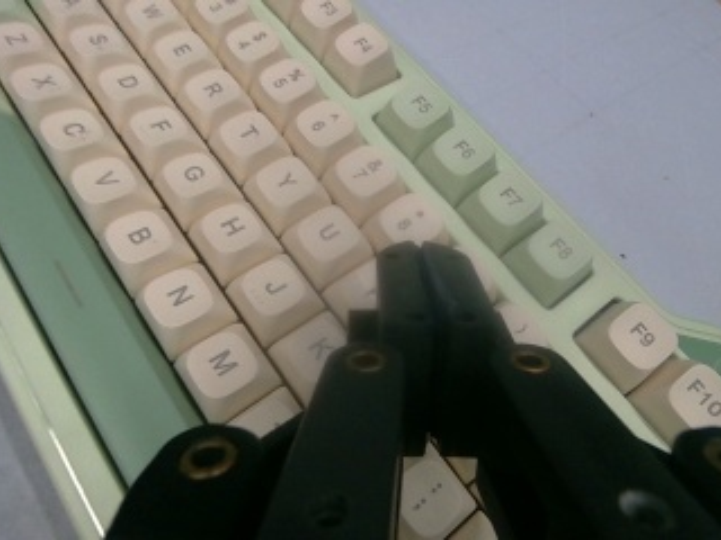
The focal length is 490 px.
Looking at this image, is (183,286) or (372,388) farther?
(183,286)

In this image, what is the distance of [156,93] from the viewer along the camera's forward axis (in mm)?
139

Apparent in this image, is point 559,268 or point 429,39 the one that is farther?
point 429,39

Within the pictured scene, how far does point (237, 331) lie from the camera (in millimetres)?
112

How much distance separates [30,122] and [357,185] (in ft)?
0.29

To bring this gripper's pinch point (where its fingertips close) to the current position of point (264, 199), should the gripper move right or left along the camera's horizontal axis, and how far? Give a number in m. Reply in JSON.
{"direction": "left", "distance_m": 0.037}

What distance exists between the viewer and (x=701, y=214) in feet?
0.64

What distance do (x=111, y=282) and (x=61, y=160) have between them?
37mm

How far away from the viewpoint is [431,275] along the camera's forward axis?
0.09 meters

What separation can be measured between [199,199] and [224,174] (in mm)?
10

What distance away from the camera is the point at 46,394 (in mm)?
107

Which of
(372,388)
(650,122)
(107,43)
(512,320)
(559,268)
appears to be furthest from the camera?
(650,122)

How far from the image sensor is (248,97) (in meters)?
0.14

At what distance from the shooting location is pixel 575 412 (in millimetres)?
60

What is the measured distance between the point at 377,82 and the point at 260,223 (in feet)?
0.21

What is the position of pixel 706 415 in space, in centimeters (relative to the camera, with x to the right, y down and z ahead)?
(7.9, 3.3, 10.8)

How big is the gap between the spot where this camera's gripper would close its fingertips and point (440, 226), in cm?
2.4

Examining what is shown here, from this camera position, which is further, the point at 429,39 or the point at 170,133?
the point at 429,39

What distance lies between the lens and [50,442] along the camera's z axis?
10.4 cm

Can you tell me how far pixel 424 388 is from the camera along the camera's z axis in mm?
79

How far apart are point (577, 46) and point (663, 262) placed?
0.12 m

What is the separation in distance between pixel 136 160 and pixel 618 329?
0.434 feet

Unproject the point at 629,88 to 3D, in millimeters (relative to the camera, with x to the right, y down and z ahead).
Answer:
(127, -86, 225)

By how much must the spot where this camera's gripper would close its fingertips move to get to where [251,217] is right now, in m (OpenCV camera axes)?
(-0.040, -0.020, 0.012)

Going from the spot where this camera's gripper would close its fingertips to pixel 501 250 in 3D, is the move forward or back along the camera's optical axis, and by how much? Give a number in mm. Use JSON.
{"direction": "forward", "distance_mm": 18}

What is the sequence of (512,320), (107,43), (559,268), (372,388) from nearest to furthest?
(372,388) < (512,320) < (559,268) < (107,43)

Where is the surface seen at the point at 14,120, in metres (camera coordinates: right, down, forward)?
(-0.091, -0.040, 0.132)
